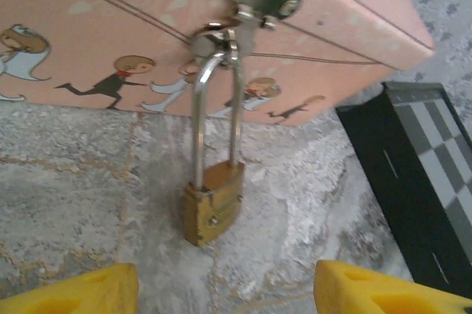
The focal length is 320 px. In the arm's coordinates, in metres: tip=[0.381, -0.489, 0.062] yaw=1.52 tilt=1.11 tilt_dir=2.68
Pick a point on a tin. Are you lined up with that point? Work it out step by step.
Tin: at (79, 40)
Where the gripper would land if lowered vertically: (165, 290)
Error right in the image ≈ -0.057 m
Error up in the image ≈ 0.056 m
Image right, in the arm's axes = (cos(yaw), sin(yaw)) = (cos(1.52), sin(1.52)) = (0.051, 0.999)
Image up, in the arm's axes = (-sin(yaw), cos(yaw)) = (-0.999, 0.051)
Move = error right * image right + error up * image up = -0.057 * (0.051, 0.999) + 0.056 * (-0.999, 0.051) = (-0.059, -0.054) m
Goal = tip + move = (0.381, -0.489) + (-0.059, -0.054) = (0.322, -0.543) m
Length of the move = sqrt((-0.059)^2 + (-0.054)^2) = 0.080 m
Lined up (within 0.02 m)? 0.080 >= 0.02, so no
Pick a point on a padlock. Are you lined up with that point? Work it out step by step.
Padlock: at (214, 206)
Where the gripper would land if lowered vertically: (165, 290)
Error right in the image ≈ 0.006 m
Error up in the image ≈ 0.029 m
Image right, in the arm's axes = (cos(yaw), sin(yaw)) = (cos(1.52), sin(1.52)) = (0.051, 0.999)
Image up, in the arm's axes = (-sin(yaw), cos(yaw)) = (-0.999, 0.051)
Move = error right * image right + error up * image up = 0.006 * (0.051, 0.999) + 0.029 * (-0.999, 0.051) = (-0.029, 0.007) m
Goal = tip + move = (0.381, -0.489) + (-0.029, 0.007) = (0.352, -0.482) m
Length of the move = sqrt((-0.029)^2 + 0.007^2) = 0.030 m
Lined up (within 0.02 m)? 0.030 >= 0.02, so no
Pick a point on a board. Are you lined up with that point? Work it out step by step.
Board: at (433, 173)
Where the gripper would land if lowered vertically: (165, 290)
Error right in the image ≈ 0.184 m
Error up in the image ≈ 0.089 m
Image right, in the arm's axes = (cos(yaw), sin(yaw)) = (cos(1.52), sin(1.52)) = (0.051, 0.999)
Image up, in the arm's axes = (-sin(yaw), cos(yaw)) = (-0.999, 0.051)
Move = error right * image right + error up * image up = 0.184 * (0.051, 0.999) + 0.089 * (-0.999, 0.051) = (-0.080, 0.188) m
Goal = tip + move = (0.381, -0.489) + (-0.080, 0.188) = (0.301, -0.301) m
Length of the move = sqrt((-0.080)^2 + 0.188^2) = 0.204 m
Lined up (within 0.02 m)? 0.204 >= 0.02, so no
